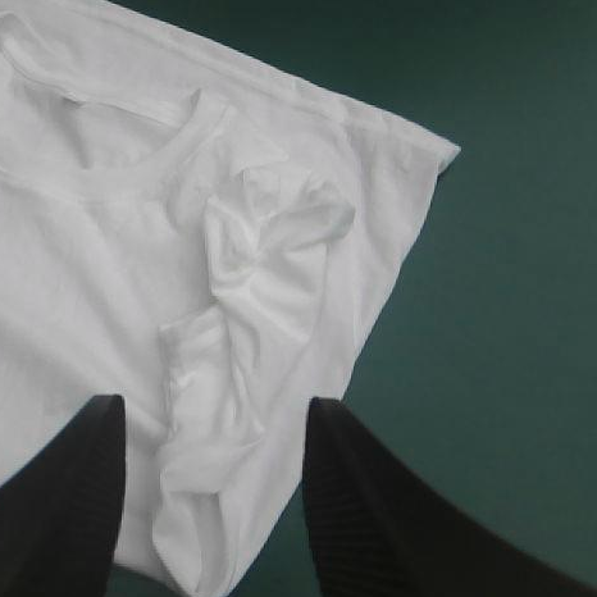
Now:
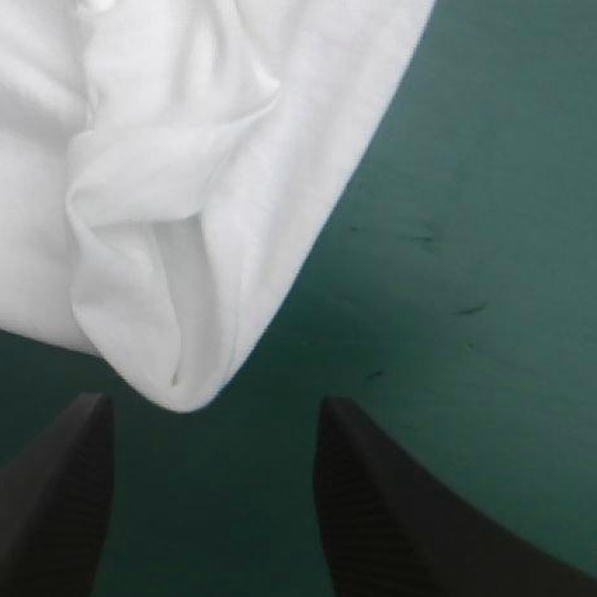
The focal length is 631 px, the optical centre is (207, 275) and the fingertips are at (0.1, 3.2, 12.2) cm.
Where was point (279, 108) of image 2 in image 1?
[264, 441]
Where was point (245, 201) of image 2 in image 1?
[243, 489]
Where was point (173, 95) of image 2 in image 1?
[214, 430]
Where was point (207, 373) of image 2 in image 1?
[216, 587]
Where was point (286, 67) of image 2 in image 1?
[269, 421]
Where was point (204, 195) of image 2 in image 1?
[224, 482]
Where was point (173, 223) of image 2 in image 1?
[205, 497]
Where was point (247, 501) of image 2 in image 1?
out of view
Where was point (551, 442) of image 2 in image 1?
out of view
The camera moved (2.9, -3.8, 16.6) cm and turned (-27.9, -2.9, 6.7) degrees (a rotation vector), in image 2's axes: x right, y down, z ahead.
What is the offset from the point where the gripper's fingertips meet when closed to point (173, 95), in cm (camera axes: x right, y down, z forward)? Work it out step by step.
Same point in image 1: (214, 430)
Lens distortion: small
Without the rotation = (214, 430) rotated by (27.9, 2.9, -6.7) degrees = (246, 113)
Disparity in x = 246 − 173 = 73 px
Pixels from centre = 246 − 207 = 39 px
Depth = (focal length × move right − pixels from centre × move ahead) ÷ disparity = (631 × 2.9 − 39 × 16.6) ÷ 73 = (1829.9 − 647.4) ÷ 73 = 1182.5 ÷ 73 = 16.2 cm
Right of the camera = (x − centre x) × depth ÷ focal length = (173 − 207) × 16.2 ÷ 631 = -0.9 cm
Down from the camera = (y − centre y) × depth ÷ focal length = (95 − 275) × 16.2 ÷ 631 = -4.6 cm
From the fingertips = (right, down, depth) − fingertips = (-0.9, -4.6, 16.2) − (0.1, 3.2, 12.2) = (-1.0, -7.8, 4.0) cm
Is that point where the fingertips would close? no
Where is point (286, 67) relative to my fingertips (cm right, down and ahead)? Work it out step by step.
Same point in image 1: (269, 421)
Lens distortion: small, but the parallax is too slight for a reliable depth
Depth by eye ≈ 16.3 cm
Right of the camera = (x − centre x) × depth ÷ focal length = (286 − 207) × 16.3 ÷ 631 = 2.0 cm
Down from the camera = (y − centre y) × depth ÷ focal length = (67 − 275) × 16.3 ÷ 631 = -5.4 cm
From the fingertips = (right, down, depth) − fingertips = (2.0, -5.4, 16.3) − (0.1, 3.2, 12.2) = (1.9, -8.6, 4.1) cm
Is that point where the fingertips would close? no
